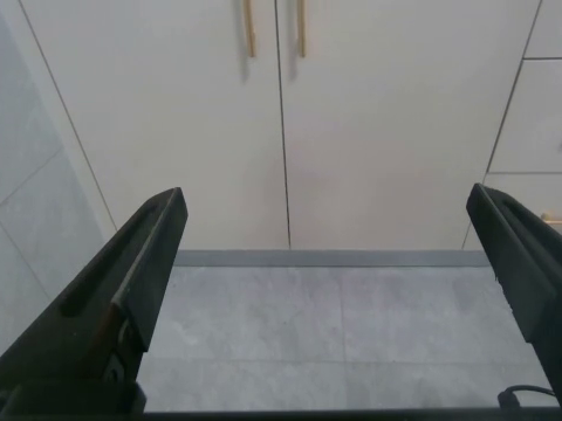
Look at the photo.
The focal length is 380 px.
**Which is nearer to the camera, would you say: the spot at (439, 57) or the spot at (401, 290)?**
The spot at (439, 57), it seems.

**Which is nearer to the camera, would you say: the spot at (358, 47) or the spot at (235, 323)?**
The spot at (358, 47), it seems.

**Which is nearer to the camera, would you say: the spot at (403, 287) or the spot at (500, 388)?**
The spot at (500, 388), it seems.

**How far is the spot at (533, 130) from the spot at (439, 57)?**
About 25.7 centimetres.

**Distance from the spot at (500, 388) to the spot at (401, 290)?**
Straight line: 30.4 centimetres.

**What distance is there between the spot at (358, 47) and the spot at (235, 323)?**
Roughly 67.1 centimetres in a straight line.

